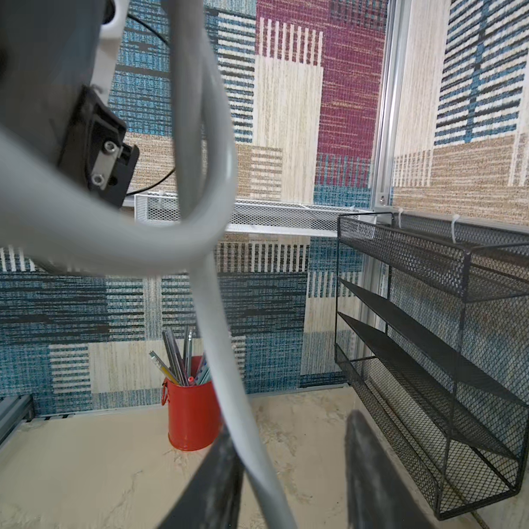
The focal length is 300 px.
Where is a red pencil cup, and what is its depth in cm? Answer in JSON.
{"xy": [194, 421], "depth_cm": 50.2}
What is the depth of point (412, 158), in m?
0.598
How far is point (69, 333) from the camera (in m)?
0.610
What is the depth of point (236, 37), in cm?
56.5
